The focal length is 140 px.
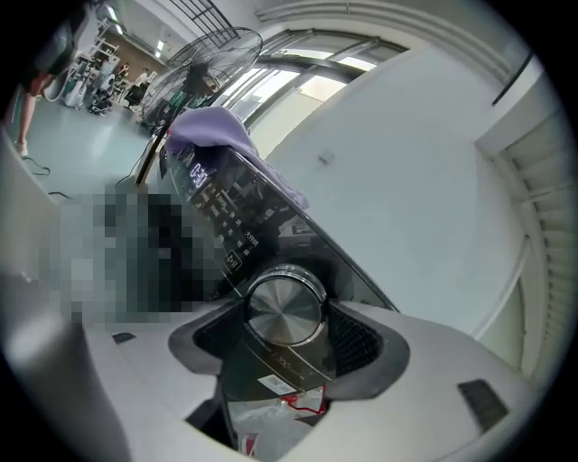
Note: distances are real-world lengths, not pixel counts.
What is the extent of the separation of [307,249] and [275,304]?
0.161 ft

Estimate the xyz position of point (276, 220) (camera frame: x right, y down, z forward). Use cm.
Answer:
(-0.8, -1.0, 11.4)

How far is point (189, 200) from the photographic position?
0.150m

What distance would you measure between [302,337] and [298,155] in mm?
1035

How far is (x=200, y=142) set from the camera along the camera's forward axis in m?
0.126

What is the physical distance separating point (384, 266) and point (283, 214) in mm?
852

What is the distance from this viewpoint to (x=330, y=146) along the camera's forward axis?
0.830 meters

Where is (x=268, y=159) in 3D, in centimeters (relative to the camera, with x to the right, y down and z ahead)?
(-14.0, -56.4, 97.4)

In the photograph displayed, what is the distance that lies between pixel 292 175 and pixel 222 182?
2.810 ft

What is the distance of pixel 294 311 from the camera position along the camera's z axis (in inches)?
3.28

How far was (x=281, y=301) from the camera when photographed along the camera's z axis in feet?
0.279

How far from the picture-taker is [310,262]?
0.335ft

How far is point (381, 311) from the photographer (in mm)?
60

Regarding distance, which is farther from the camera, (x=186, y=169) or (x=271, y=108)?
(x=271, y=108)

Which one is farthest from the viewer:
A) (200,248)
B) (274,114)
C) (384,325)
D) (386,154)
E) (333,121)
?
(274,114)

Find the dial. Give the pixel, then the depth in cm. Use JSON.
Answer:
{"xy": [284, 305], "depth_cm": 8.5}

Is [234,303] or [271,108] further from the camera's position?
[271,108]

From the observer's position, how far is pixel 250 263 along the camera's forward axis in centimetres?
12.0
